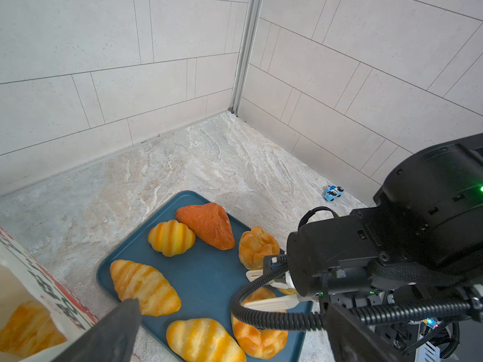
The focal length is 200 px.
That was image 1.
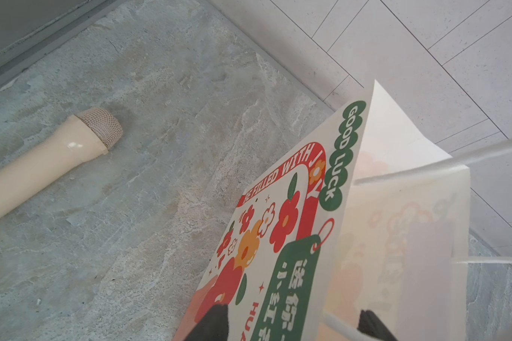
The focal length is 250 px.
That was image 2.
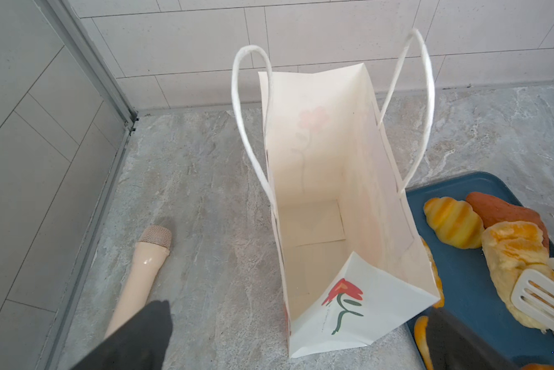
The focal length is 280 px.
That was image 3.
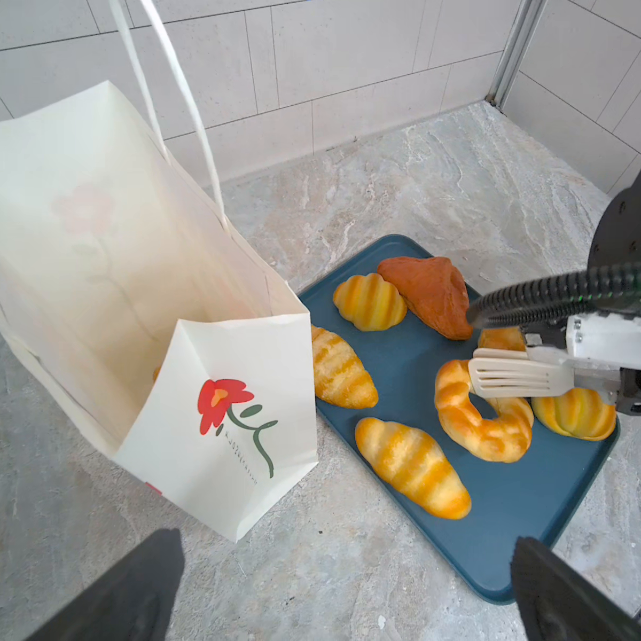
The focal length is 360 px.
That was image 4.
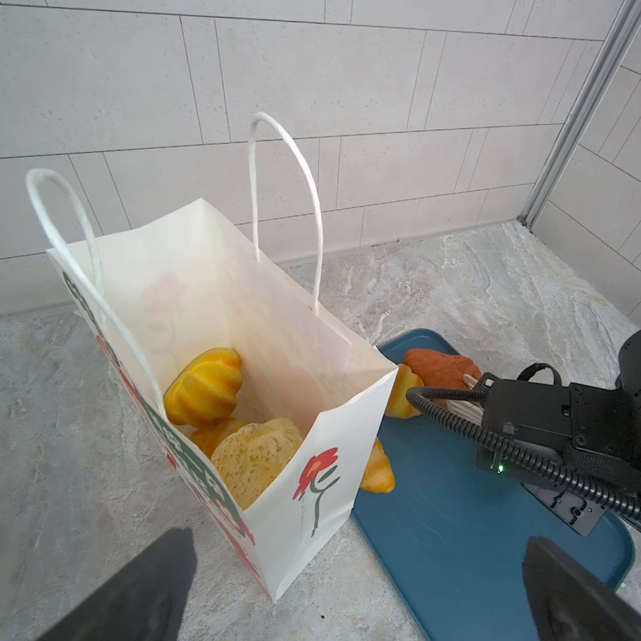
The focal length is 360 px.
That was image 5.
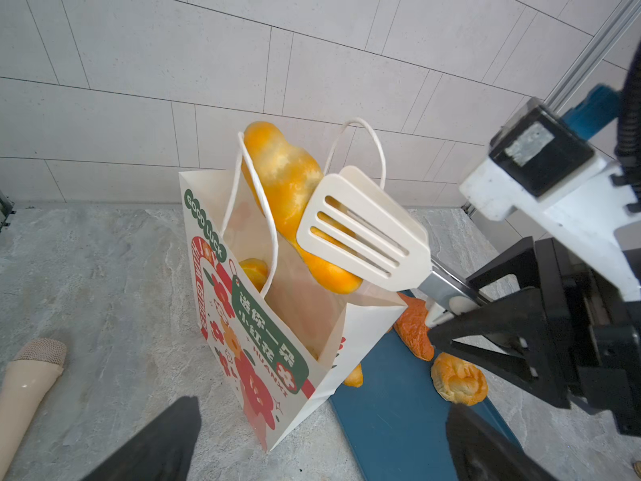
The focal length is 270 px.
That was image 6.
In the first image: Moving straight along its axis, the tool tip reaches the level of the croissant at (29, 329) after 11.1 cm.
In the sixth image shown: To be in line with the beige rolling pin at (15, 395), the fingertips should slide 33.9 cm to the left.
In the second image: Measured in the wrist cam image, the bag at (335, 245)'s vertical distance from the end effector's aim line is 1.6 cm up.
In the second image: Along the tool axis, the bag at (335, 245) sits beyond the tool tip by 1.9 cm.
